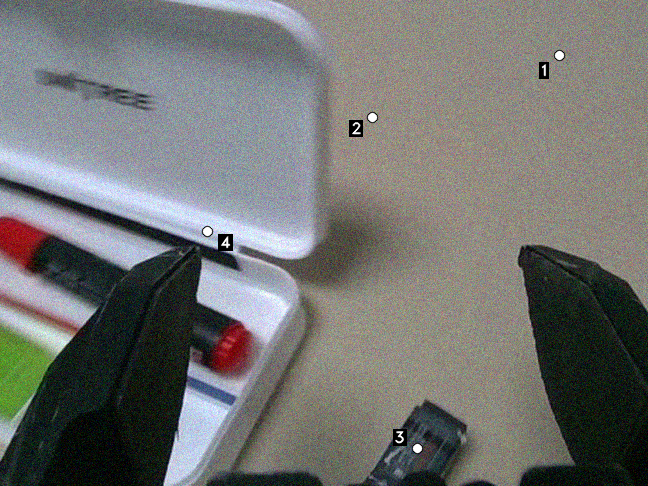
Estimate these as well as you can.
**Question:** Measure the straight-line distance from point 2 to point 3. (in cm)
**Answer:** Around 16.4 centimetres, point to point.

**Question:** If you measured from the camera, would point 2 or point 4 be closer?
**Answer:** I'd say point 4.

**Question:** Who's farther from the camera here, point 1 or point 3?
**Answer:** Point 1 is more distant.

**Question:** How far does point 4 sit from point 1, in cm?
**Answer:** Approximately 21.7 centimetres.

